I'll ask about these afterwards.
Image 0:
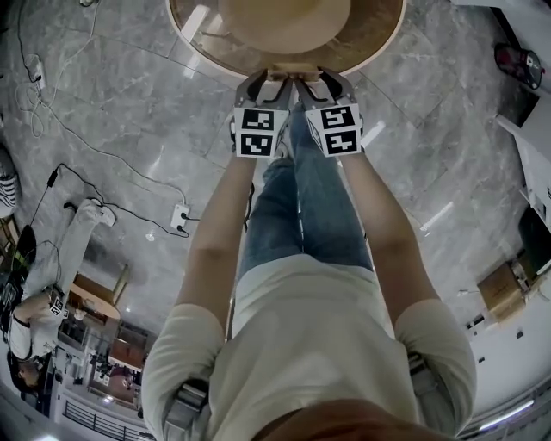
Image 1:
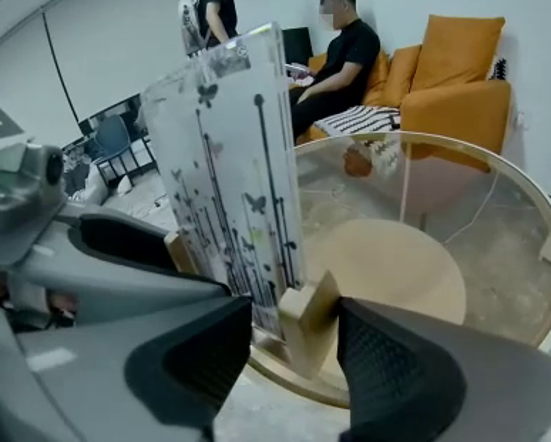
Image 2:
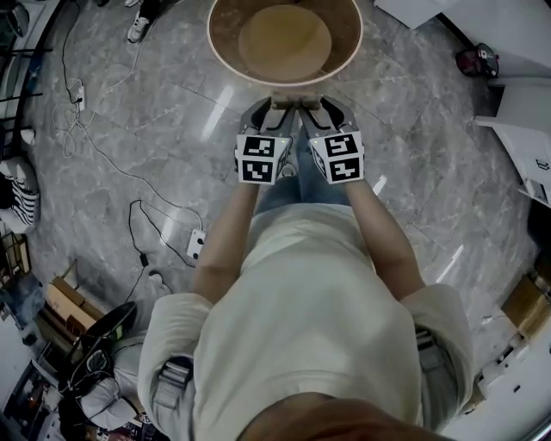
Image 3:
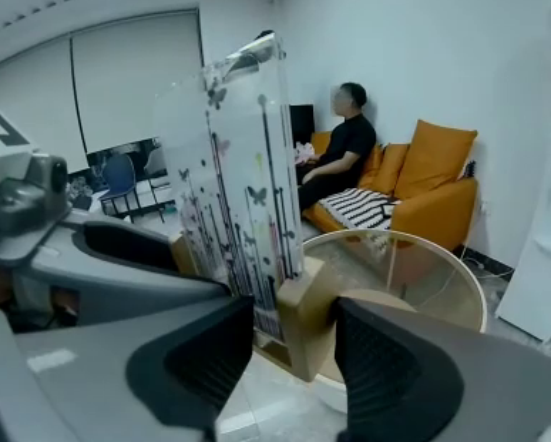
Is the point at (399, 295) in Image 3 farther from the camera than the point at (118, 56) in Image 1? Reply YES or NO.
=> NO
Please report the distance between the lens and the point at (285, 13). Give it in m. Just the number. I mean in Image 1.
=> 1.68
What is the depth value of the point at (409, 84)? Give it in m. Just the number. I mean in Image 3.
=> 1.01
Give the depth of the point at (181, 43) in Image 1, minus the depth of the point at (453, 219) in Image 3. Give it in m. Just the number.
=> 1.12
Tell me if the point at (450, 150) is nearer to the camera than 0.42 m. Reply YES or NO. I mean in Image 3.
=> NO
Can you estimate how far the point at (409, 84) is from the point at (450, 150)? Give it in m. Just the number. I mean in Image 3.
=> 0.52
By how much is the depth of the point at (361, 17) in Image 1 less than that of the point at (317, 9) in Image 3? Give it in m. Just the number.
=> 0.50
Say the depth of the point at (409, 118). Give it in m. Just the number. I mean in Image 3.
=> 1.11
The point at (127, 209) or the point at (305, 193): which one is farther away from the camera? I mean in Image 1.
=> point at (127, 209)
